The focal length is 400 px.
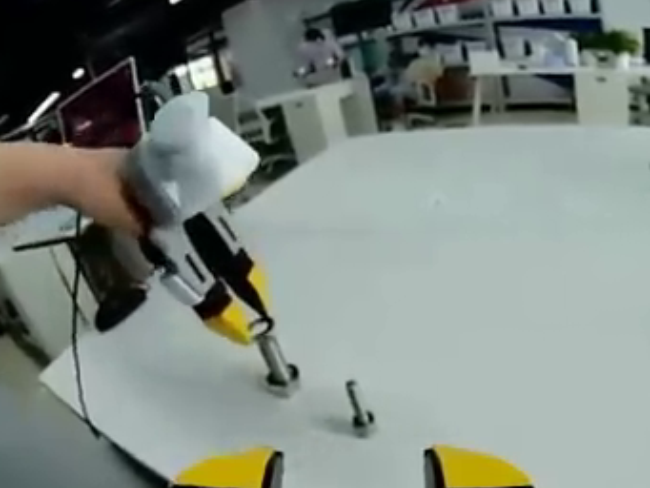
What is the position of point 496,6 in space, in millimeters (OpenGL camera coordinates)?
(2153, 3101, -4204)

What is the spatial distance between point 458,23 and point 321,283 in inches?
208.85

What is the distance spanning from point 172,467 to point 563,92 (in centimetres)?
562.2

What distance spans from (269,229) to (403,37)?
17.092 ft

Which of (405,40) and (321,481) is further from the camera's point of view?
(405,40)

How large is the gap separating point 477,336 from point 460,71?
208.53 inches

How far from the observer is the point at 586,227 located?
502 mm

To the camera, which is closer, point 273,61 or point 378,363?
point 378,363

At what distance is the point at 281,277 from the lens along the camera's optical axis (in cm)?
60.3

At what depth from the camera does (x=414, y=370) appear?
1.194 ft

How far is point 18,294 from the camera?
5.283 ft

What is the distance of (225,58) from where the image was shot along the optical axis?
19.001ft

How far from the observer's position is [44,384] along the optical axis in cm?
50.1

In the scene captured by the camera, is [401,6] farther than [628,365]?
Yes

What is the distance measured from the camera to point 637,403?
0.242 m

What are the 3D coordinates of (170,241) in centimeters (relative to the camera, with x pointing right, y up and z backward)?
(-11.2, 0.3, -27.7)

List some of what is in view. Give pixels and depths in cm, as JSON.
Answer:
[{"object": "stud", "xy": [359, 410], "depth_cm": 30.7}, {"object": "washer", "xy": [262, 326], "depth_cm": 35.8}]

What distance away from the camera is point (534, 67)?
2518 mm
